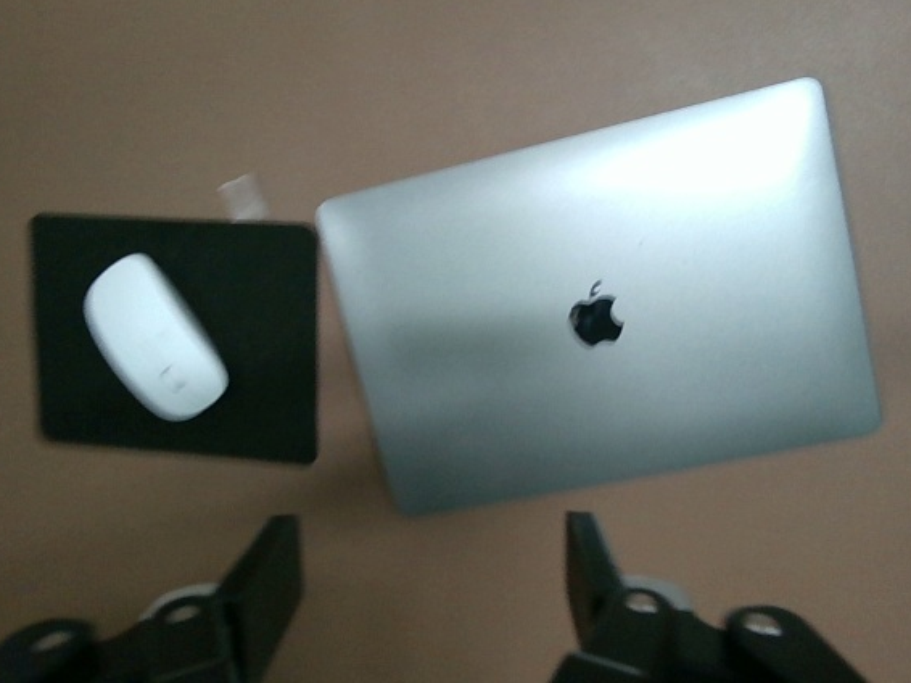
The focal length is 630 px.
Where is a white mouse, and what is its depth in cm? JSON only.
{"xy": [144, 329], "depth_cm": 39.9}
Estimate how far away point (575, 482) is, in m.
0.391
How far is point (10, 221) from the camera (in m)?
0.423
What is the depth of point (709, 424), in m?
0.376
